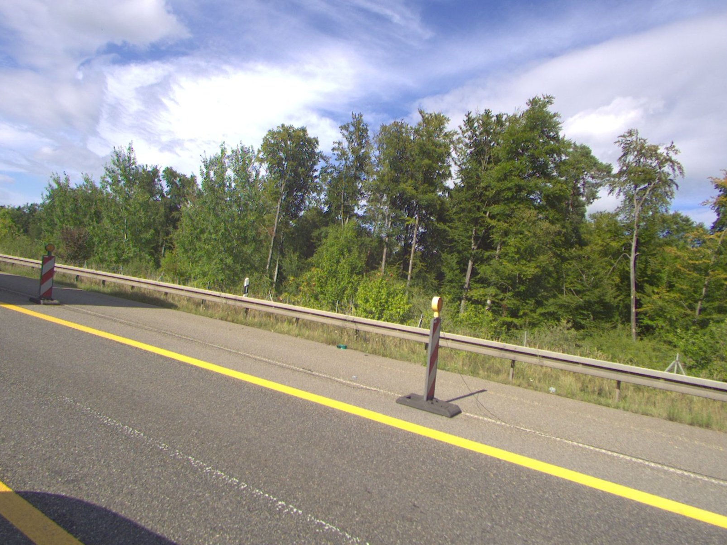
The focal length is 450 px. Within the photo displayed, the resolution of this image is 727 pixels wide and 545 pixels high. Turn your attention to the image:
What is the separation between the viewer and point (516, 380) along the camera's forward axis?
30.5ft

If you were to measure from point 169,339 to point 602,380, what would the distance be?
8.99 m

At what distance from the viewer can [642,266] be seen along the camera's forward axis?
4652cm

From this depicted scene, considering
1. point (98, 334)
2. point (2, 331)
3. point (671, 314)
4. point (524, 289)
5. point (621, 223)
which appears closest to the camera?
point (2, 331)

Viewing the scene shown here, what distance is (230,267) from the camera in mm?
29358

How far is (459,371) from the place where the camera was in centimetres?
965

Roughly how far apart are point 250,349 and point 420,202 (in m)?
51.3

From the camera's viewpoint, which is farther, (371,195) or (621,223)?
(371,195)

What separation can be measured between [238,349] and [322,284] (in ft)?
48.8

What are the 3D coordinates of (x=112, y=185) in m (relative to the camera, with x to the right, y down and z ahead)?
(-20.55, -6.87, 36.65)

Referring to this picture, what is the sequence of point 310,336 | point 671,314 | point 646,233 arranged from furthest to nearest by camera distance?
point 646,233, point 671,314, point 310,336

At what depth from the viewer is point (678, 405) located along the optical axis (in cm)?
772

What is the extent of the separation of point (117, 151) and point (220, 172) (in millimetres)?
12665

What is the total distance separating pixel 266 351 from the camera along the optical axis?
28.9 ft

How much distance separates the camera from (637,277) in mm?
46869

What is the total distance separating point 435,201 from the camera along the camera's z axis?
186 feet

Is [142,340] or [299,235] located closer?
[142,340]

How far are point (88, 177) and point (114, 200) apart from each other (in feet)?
31.3

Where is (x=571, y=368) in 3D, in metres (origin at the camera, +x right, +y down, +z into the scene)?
(4.07, 1.81, 8.81)

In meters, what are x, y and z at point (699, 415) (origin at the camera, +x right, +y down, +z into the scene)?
(5.50, 2.26, 7.38)

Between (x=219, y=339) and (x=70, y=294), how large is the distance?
850cm

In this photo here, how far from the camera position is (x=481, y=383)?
8.57 m

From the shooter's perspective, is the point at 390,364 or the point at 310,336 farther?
the point at 310,336
